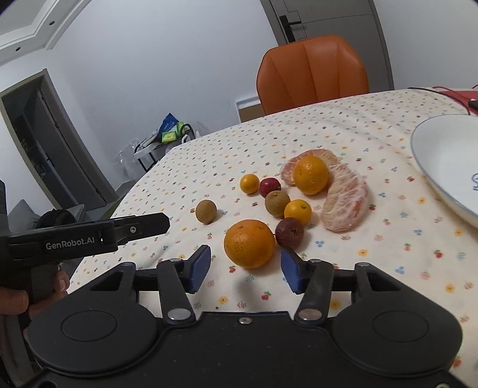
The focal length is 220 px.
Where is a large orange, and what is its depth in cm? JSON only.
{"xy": [249, 241], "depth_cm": 17.0}
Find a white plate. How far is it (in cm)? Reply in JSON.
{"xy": [433, 152], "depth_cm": 17.5}
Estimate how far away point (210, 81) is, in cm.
170.9
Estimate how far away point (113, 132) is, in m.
2.141
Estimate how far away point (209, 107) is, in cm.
186.3
